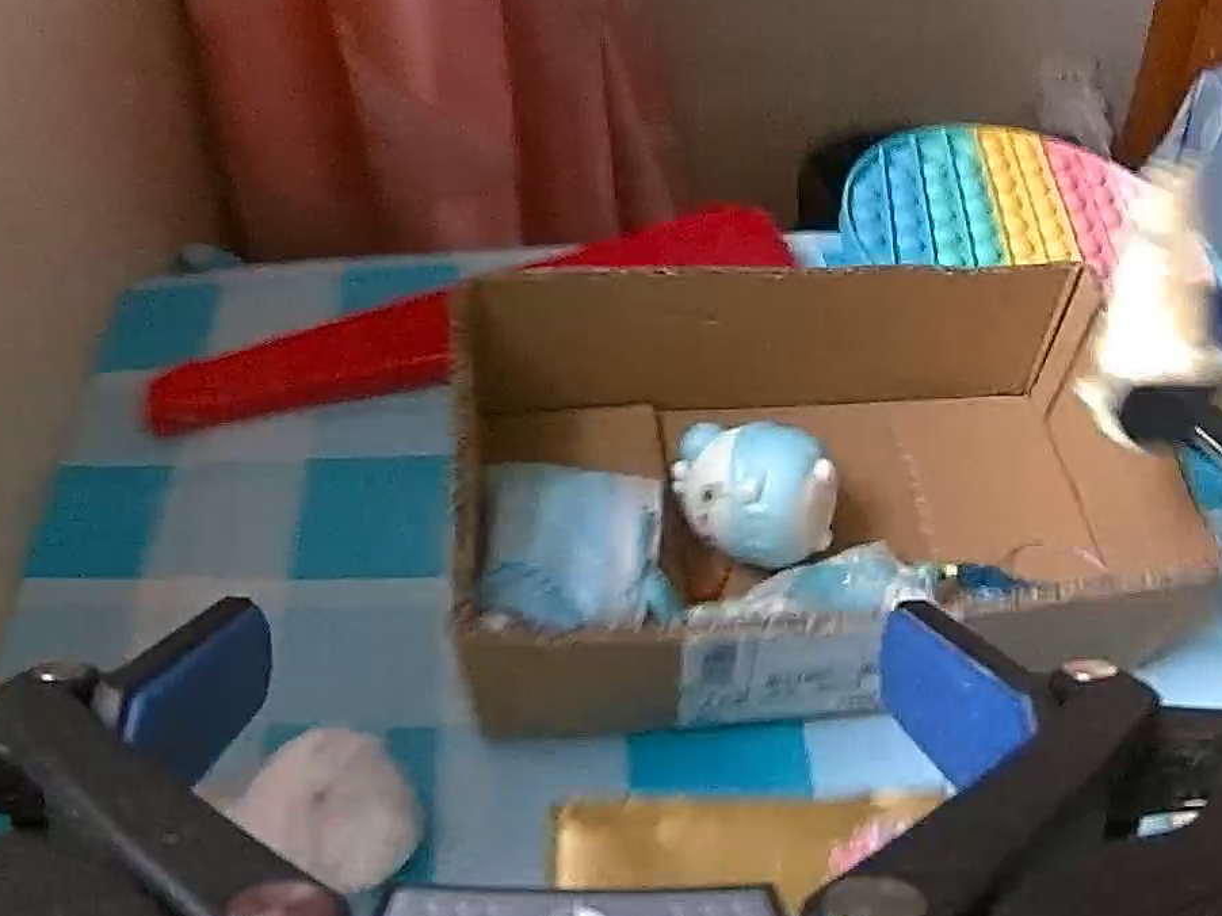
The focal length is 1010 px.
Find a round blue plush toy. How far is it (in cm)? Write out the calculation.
Position in the image: (757, 487)
Edge pixels: (742, 560), (763, 420)
Size in the image = sqrt((763 - 742)**2 + (560 - 420)**2) = 142 px
Real size ~ 4.4 cm
Distance from the camera = focal length * real size / size in the image = 1010 * 4.4 / 142 = 31.3 cm
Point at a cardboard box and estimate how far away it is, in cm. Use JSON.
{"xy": [930, 382], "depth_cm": 36.7}
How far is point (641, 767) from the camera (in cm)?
28.1
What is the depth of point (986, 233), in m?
0.449
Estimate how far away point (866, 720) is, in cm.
28.8
